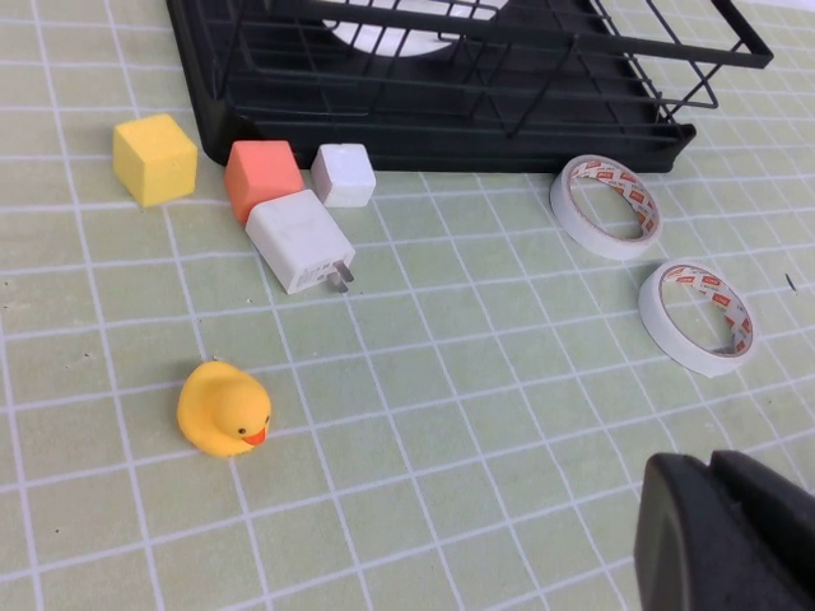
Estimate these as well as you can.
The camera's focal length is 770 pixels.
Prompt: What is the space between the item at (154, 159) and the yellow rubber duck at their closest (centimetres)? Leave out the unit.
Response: 12

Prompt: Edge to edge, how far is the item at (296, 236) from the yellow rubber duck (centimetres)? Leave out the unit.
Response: 7

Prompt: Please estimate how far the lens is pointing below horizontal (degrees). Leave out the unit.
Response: 49

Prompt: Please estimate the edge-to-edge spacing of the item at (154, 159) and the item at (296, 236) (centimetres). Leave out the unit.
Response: 4

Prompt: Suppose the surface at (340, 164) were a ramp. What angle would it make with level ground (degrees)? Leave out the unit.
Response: 5

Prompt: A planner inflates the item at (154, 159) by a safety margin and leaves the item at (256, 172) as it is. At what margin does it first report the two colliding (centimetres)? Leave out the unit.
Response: 2

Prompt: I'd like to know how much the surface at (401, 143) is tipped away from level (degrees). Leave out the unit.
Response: 74

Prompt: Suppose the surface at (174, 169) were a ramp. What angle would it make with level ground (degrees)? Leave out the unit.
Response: 83

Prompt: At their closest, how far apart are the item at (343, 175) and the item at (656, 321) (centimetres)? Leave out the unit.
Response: 21

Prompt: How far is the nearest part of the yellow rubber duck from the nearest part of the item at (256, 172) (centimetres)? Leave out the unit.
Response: 11

